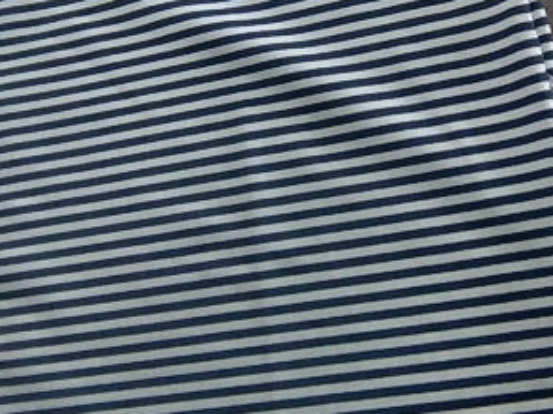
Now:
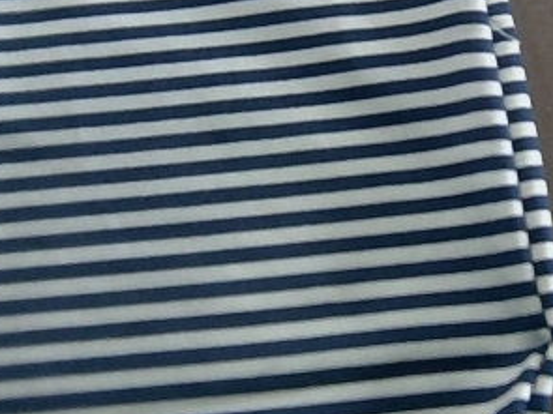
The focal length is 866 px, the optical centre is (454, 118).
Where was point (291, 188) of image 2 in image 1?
[457, 285]
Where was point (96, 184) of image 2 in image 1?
[341, 287]
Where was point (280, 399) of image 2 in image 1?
out of view
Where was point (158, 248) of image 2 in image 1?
[382, 325]
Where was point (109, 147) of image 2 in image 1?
[346, 263]
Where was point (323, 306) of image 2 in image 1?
[483, 358]
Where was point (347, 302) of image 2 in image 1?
[497, 356]
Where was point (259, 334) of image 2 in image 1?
[447, 376]
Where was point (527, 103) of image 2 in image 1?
out of view
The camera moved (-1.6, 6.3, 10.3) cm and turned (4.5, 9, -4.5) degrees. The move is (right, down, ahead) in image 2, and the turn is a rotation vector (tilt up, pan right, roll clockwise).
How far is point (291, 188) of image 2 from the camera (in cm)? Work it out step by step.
In image 1: (457, 285)
Lens distortion: small
With the camera's turn undone = (457, 285) rotated by (-4.5, -9, 4.5) degrees = (302, 354)
Shift in y = 354 - 188 = 166 px
Pixels from centre = 354 - 118 = 236 px
Depth = (focal length * move down - pixels from centre * move ahead) / shift = (866 * 6.3 - 236 * 10.3) / 166 = (5455.8 - 2430.8) / 166 = 3025 / 166 = 18.2 cm
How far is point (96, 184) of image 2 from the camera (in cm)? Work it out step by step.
In image 1: (341, 287)
Lens distortion: small
With the camera's turn undone = (341, 287) rotated by (-4.5, -9, 4.5) degrees = (178, 351)
Shift in y = 351 - 184 = 167 px
Pixels from centre = 351 - 118 = 233 px
Depth = (focal length * move down - pixels from centre * move ahead) / shift = (866 * 6.3 - 233 * 10.3) / 167 = (5455.8 - 2399.9) / 167 = 3055.9 / 167 = 18.3 cm
